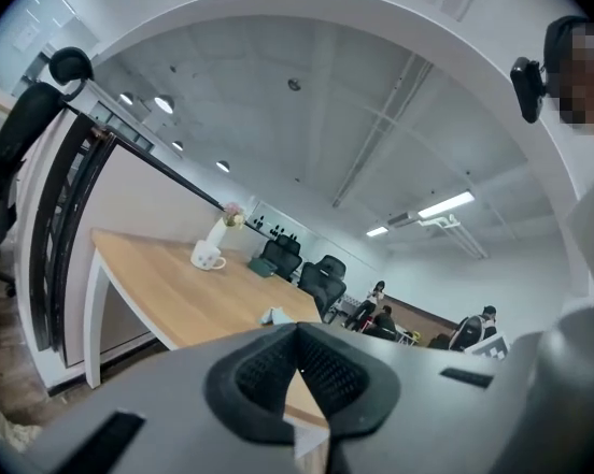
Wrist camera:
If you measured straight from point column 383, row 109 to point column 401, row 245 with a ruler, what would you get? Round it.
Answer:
It comes to 15 ft.
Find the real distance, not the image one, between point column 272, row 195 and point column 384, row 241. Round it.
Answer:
14 ft or so.
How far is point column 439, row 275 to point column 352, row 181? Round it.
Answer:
Around 10 ft, point to point.
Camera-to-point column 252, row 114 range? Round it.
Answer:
Maybe 11 ft.
